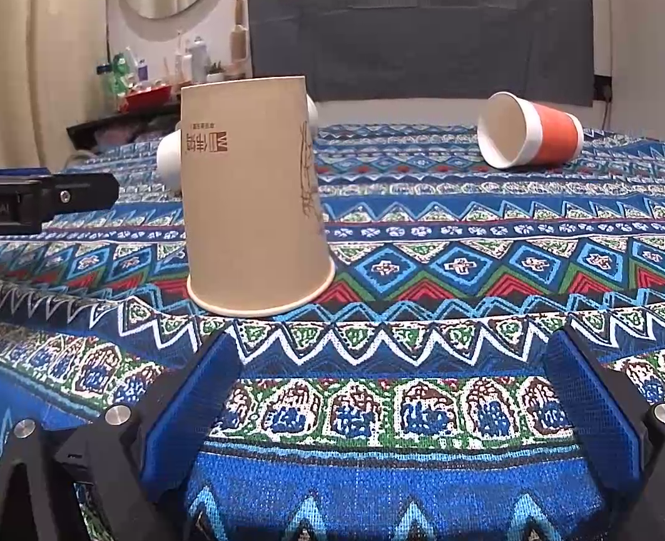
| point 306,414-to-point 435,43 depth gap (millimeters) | 912 |
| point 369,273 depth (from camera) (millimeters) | 174 |
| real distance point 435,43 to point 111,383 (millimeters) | 1228 |
